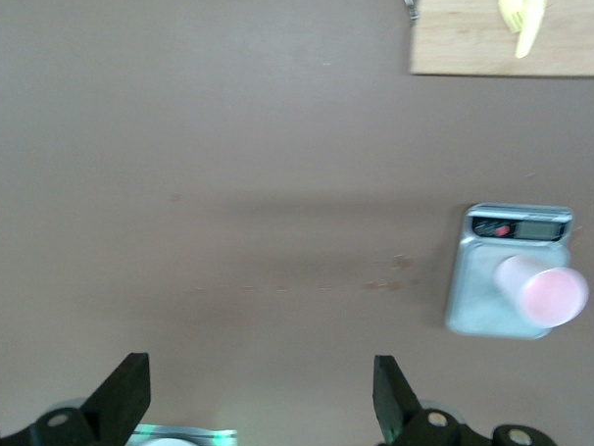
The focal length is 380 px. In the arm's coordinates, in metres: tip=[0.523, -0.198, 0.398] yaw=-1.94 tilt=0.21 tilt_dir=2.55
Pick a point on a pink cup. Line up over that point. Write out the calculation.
Pink cup: at (549, 294)
Where the gripper would land: (292, 181)
Gap right in the picture ~ 0.304 m
Gap up in the picture ~ -0.112 m
Picture right, in the arm's axes = (cos(yaw), sin(yaw)) = (cos(-1.94), sin(-1.94)) = (-0.361, -0.933)
Picture up, in the arm's axes = (-sin(yaw), cos(yaw)) = (0.933, -0.361)
Move = gap right * picture right + gap up * picture up = 0.304 * (-0.361, -0.933) + (-0.112) * (0.933, -0.361) = (-0.214, -0.243) m
New position = tip + move = (0.523, -0.198) + (-0.214, -0.243) = (0.309, -0.441) m
Distance to move = sqrt((-0.214)**2 + (-0.243)**2) = 0.324 m
Lined up before moving (within 0.02 m)? 0.324 >= 0.02, so no
